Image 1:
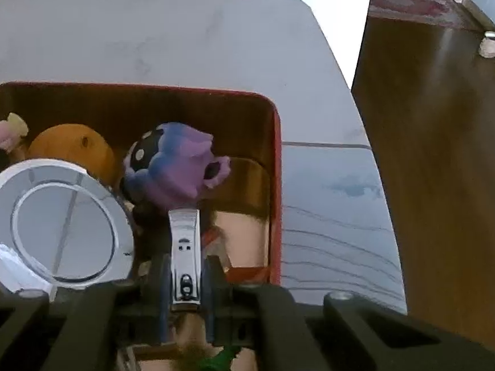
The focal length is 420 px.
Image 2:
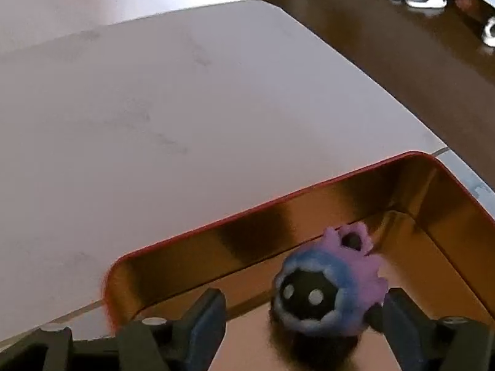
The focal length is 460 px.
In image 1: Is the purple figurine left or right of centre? left
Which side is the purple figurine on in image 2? right
